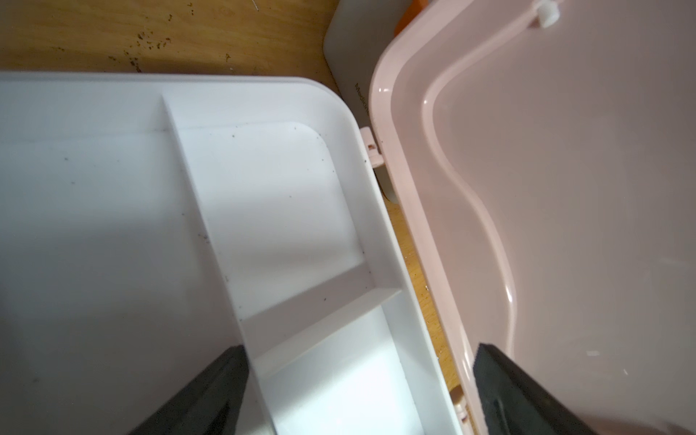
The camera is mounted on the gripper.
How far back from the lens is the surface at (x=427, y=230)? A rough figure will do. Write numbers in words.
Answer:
Fourteen centimetres.
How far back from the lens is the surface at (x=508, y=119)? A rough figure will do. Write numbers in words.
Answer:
Thirteen centimetres.
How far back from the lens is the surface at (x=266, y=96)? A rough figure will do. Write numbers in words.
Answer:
Eleven centimetres.
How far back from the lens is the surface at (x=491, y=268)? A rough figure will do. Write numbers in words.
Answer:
Fourteen centimetres.
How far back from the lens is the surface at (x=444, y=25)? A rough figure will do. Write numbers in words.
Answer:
Twelve centimetres.
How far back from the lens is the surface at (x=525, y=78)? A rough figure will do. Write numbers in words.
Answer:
Twelve centimetres.
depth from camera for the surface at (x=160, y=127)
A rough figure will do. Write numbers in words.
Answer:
Ten centimetres.
